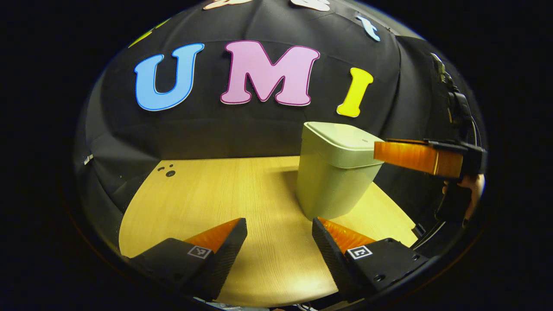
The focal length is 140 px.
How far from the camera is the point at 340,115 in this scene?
22.71 inches

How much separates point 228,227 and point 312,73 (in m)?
0.58

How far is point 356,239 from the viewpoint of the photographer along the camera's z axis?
0.08m

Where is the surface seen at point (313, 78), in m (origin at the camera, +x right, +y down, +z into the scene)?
(0.149, -0.354, 0.448)

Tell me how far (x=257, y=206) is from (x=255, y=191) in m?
0.07

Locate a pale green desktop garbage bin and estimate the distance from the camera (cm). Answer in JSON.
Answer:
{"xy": [335, 179], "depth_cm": 26.3}

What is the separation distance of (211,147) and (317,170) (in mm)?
469

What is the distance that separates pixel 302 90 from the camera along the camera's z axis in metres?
0.47

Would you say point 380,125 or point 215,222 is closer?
point 215,222

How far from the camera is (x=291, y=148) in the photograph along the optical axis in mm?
654

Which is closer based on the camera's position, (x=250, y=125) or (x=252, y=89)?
(x=252, y=89)

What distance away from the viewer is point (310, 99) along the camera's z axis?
1.646ft

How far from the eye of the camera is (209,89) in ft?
1.29

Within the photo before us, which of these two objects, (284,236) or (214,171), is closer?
(284,236)

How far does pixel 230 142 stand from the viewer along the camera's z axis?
1.871 feet

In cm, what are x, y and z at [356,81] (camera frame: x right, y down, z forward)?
(37.8, -40.3, 47.4)

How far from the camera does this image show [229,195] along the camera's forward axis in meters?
0.43

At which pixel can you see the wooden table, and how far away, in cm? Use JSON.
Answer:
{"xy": [224, 190], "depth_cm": 45.1}

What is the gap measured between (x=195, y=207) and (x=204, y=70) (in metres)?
0.53
